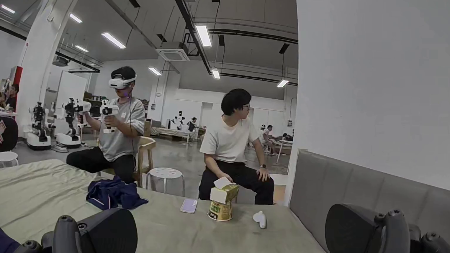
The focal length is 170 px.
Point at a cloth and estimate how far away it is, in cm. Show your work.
Location: (223, 141)
Edges: (207, 129), (246, 144)
Apparent span = sqrt((246 - 207)^2 + (144 - 129)^2) = 42 px
Physical span: about 37.1 cm
Distance = focal length * physical span / apparent span = 170 * 37.1 / 42 = 150.2 cm
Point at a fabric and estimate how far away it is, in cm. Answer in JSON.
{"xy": [89, 160], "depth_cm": 106.6}
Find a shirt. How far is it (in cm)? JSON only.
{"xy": [115, 144], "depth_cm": 121.0}
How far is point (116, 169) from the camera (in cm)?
111.2
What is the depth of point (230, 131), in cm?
142.0
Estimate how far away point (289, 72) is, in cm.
986.6
